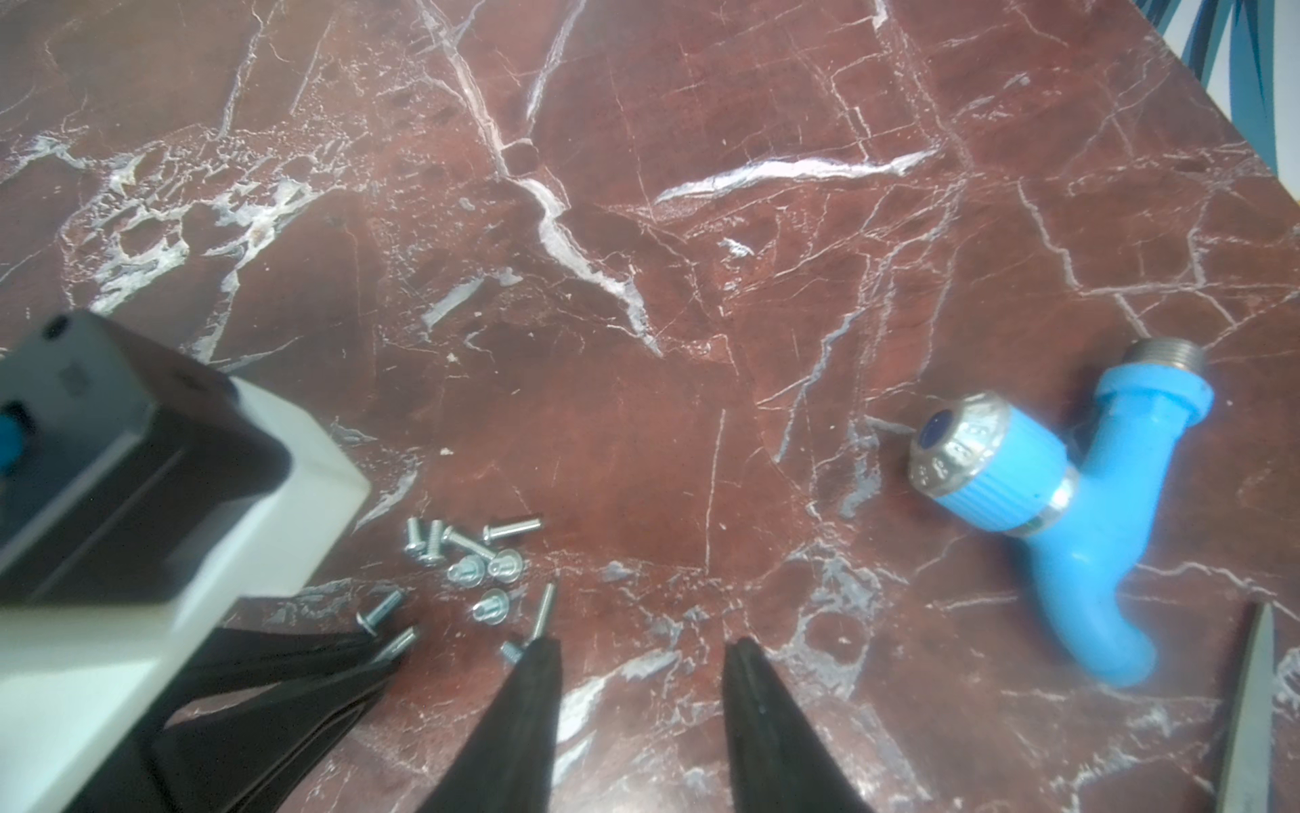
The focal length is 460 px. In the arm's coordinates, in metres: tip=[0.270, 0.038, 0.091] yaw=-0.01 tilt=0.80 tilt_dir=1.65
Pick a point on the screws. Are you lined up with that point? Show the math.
Screws: pixel (472, 564)
Spot straight below the gripper: (662, 622)
Gap right in the picture ≈ -0.074 m
Gap up in the picture ≈ 0.018 m
Picture right, in the arm's axes = (cos(yaw), sin(yaw)) = (cos(-0.01), sin(-0.01)) = (1.000, -0.010)
Picture up, in the arm's axes = (-sin(yaw), cos(yaw)) = (0.010, 1.000)
Move = gap right * picture right + gap up * picture up = -0.074 * (1.000, -0.010) + 0.018 * (0.010, 1.000) = (-0.074, 0.019) m
New position = tip + move = (0.270, 0.038) + (-0.074, 0.019) = (0.196, 0.057) m
Length of the move = sqrt((-0.074)^2 + 0.019^2) = 0.076 m
Lined up (within 0.02 m)? 0.076 >= 0.02, so no
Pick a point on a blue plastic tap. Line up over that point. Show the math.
Blue plastic tap: pixel (1041, 479)
Spot straight below the gripper: (662, 622)
Gap right in the picture ≈ 0.119 m
Gap up in the picture ≈ 0.041 m
Picture right, in the arm's axes = (cos(yaw), sin(yaw)) = (cos(-0.01), sin(-0.01)) = (1.000, -0.010)
Picture up, in the arm's axes = (-sin(yaw), cos(yaw)) = (0.010, 1.000)
Move = gap right * picture right + gap up * picture up = 0.119 * (1.000, -0.010) + 0.041 * (0.010, 1.000) = (0.119, 0.040) m
New position = tip + move = (0.270, 0.038) + (0.119, 0.040) = (0.389, 0.078) m
Length of the move = sqrt(0.119^2 + 0.040^2) = 0.126 m
Already lined up (within 0.02 m)? 0.126 >= 0.02, so no
